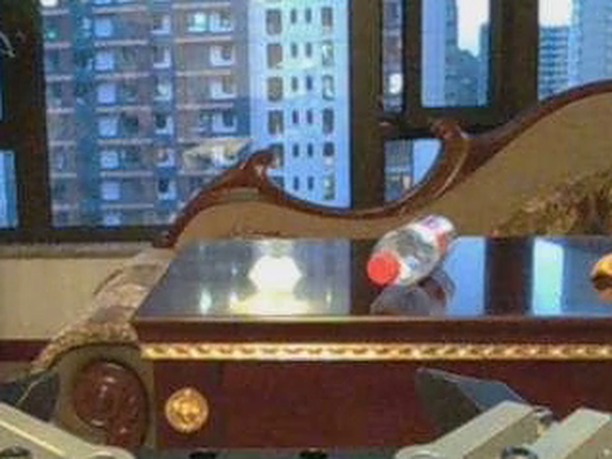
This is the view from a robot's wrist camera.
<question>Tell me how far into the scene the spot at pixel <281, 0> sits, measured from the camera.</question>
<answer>It's about 2471 millimeters away.</answer>
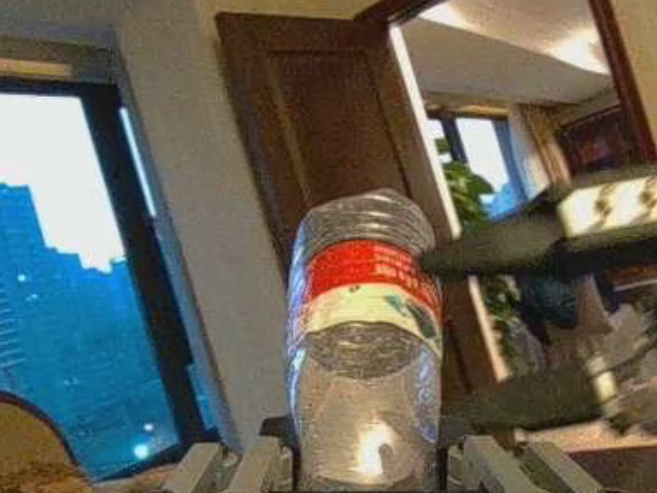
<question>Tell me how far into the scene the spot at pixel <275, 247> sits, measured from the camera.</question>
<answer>It's about 2063 millimeters away.</answer>
